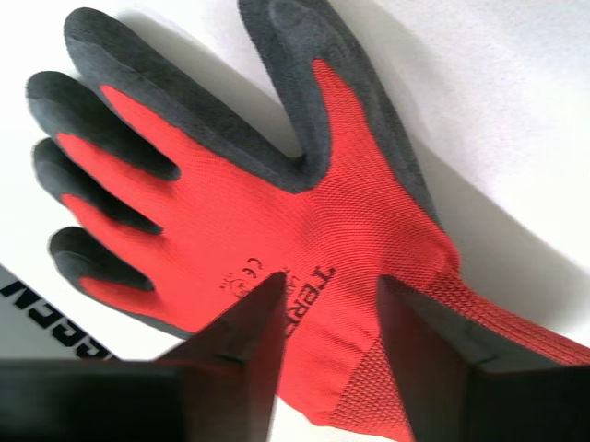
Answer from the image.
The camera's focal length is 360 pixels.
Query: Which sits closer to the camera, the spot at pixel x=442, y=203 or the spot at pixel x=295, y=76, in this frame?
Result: spot at pixel x=295, y=76
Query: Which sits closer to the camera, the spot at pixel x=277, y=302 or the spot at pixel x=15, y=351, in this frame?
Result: spot at pixel x=277, y=302
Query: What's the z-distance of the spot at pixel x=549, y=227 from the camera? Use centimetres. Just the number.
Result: 12.9
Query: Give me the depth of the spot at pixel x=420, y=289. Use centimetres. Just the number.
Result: 11.0
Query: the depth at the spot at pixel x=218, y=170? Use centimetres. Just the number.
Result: 12.1
